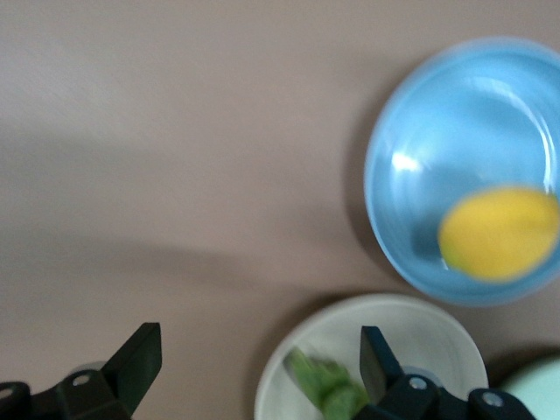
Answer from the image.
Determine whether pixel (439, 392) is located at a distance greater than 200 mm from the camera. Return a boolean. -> false
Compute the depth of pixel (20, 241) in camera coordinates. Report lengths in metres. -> 0.25 m
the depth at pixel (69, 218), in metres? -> 0.25 m
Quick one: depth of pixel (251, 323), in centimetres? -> 28 cm
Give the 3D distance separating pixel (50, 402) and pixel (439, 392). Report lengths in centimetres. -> 12 cm
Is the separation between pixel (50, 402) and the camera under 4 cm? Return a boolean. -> false
